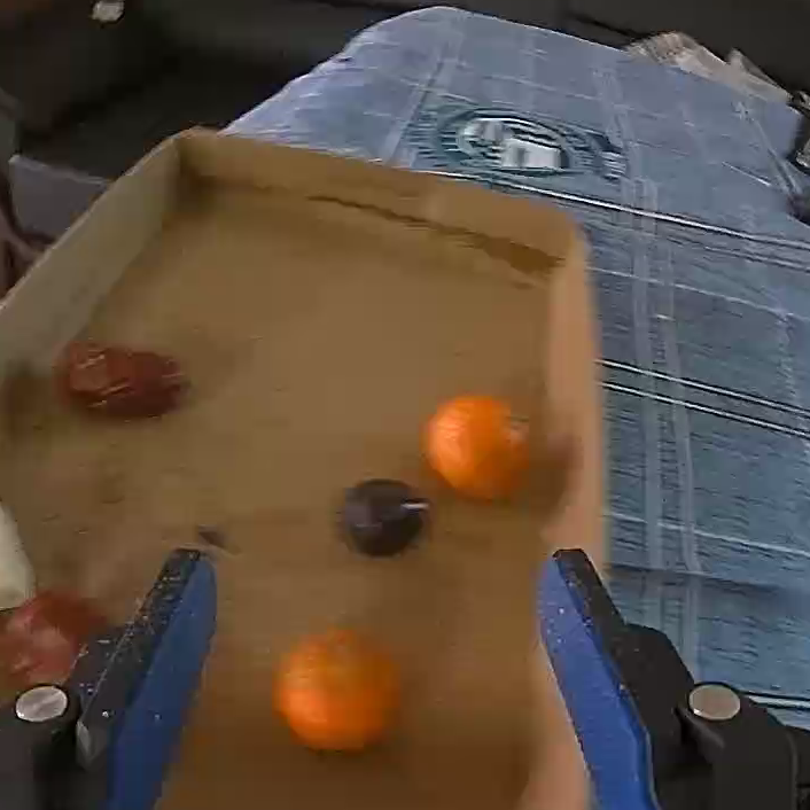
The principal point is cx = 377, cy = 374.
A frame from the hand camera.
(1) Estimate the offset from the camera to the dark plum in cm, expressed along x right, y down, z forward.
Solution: 0.0, 4.1, 20.8
